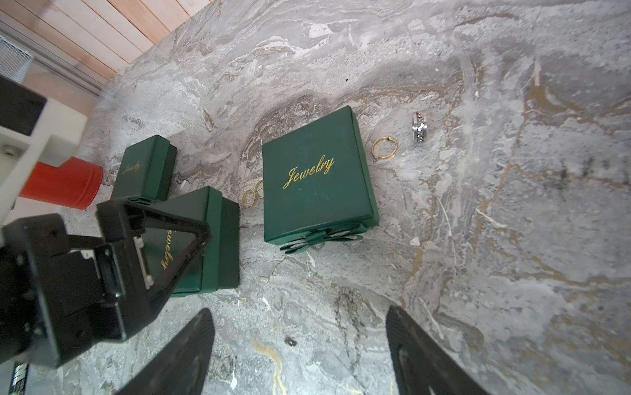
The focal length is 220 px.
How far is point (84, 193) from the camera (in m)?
0.424
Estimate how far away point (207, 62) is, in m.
0.379
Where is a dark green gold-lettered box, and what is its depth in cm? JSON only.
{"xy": [318, 203], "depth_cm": 16.1}
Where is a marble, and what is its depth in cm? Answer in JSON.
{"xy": [498, 249], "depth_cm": 13.4}
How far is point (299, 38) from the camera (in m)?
0.283
